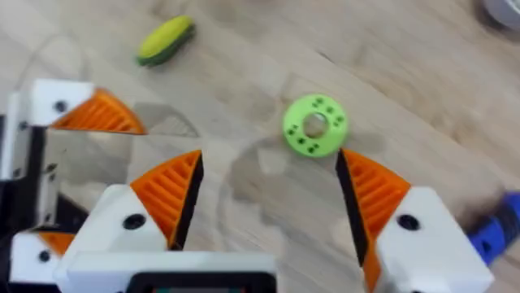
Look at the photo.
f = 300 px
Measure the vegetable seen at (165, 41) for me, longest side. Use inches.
~3.7 inches
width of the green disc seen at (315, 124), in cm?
~8.9 centimetres
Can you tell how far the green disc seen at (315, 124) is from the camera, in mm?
~427 millimetres
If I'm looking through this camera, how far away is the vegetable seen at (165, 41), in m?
~0.403 metres
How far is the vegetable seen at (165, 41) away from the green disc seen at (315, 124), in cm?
~23.8 centimetres
